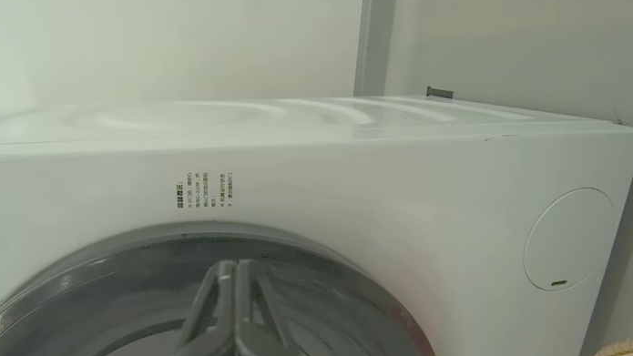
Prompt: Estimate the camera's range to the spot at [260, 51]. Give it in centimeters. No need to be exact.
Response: ~97 cm

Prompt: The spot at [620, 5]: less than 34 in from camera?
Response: Yes

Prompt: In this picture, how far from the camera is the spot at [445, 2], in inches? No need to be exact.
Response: ~35 in

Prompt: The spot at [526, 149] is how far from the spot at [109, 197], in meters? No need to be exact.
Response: ~0.38 m

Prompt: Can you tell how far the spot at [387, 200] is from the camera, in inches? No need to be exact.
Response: ~17 in

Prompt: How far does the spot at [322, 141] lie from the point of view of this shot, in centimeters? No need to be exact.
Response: ~40 cm

